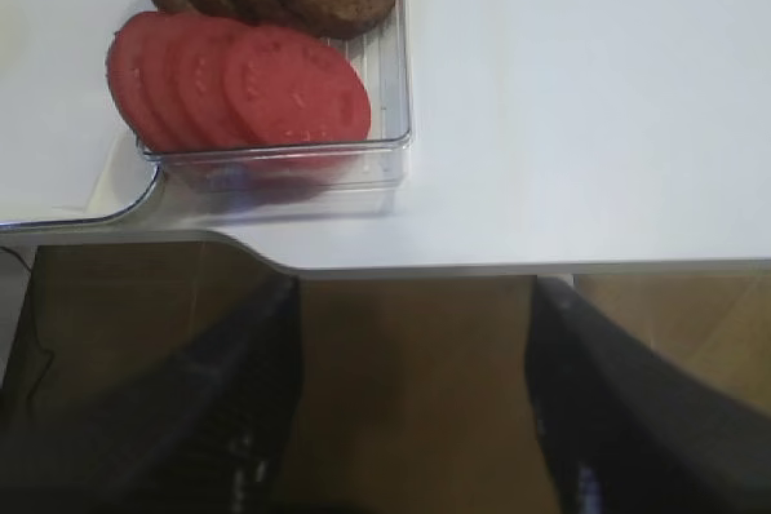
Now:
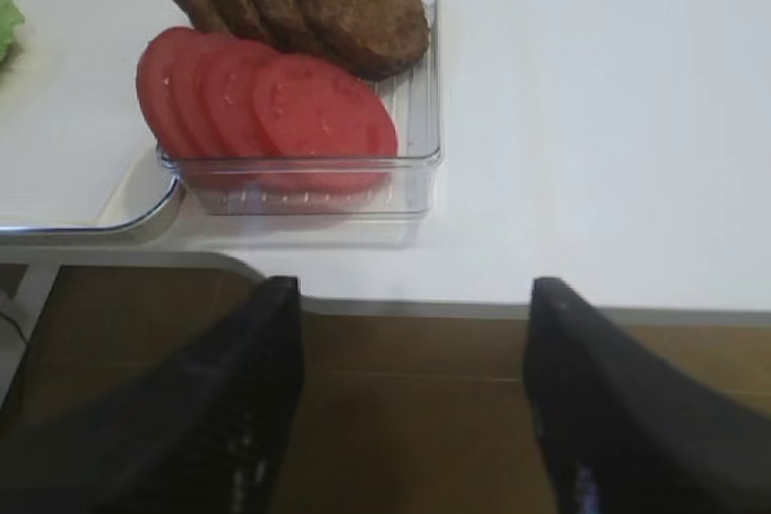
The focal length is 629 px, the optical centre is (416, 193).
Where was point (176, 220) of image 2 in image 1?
[164, 200]
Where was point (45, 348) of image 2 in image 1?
[48, 275]
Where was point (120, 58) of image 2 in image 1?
[85, 28]
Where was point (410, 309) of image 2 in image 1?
[392, 273]
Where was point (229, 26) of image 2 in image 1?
[192, 1]
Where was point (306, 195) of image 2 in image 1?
[287, 170]
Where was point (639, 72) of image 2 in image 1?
[607, 17]
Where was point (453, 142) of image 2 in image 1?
[426, 103]
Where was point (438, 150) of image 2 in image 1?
[409, 129]
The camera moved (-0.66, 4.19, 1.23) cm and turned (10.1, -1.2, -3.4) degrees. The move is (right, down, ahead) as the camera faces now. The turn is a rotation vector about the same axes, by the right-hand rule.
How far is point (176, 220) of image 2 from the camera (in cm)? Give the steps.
Match in image 1: (164, 200)
Lens distortion: small
Without the rotation = (164, 200) rotated by (-10.1, 1.2, 3.4) degrees = (172, 297)
Disparity in y = 297 - 220 = 77 px
Pixels from centre = 297 - 193 = 104 px
Depth = (focal length * move down - pixels from centre * move ahead) / disparity = (629 * 4.19 - 104 * 1.23) / 77 = (2635.51 - 127.92) / 77 = 2507.59 / 77 = 32.6 cm
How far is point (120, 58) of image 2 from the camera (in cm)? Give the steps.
Match in image 1: (85, 28)
Lens distortion: small
Without the rotation = (85, 28) rotated by (-10.1, 1.2, 3.4) degrees = (119, 126)
Disparity in y = 126 - 58 = 68 px
Pixels from centre = 126 - 193 = -67 px
Depth = (focal length * move down - pixels from centre * move ahead) / disparity = (629 * 4.19 - (-67) * 1.23) / 68 = (2635.51 - (-82.41)) / 68 = 2717.92 / 68 = 40.0 cm
